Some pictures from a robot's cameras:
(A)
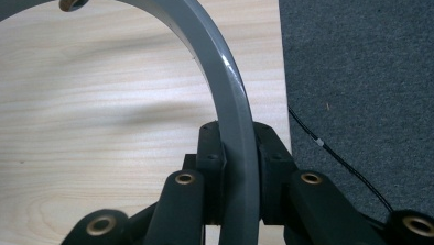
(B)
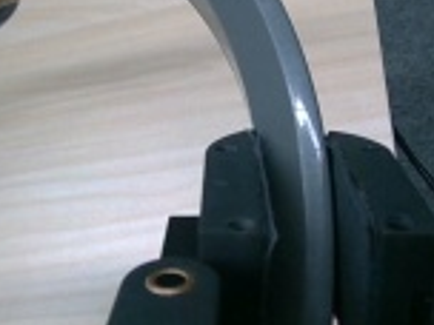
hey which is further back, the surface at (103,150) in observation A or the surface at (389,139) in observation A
The surface at (389,139) in observation A
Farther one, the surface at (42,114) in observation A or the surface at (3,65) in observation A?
The surface at (3,65) in observation A
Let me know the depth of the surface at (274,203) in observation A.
2.9 in
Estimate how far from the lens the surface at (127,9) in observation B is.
14.5 in
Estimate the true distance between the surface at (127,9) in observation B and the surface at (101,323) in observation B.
7.5 in
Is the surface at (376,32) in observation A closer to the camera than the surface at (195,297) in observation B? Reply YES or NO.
NO
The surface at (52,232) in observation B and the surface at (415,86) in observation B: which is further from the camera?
The surface at (415,86) in observation B
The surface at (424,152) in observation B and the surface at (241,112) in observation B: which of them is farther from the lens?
The surface at (424,152) in observation B
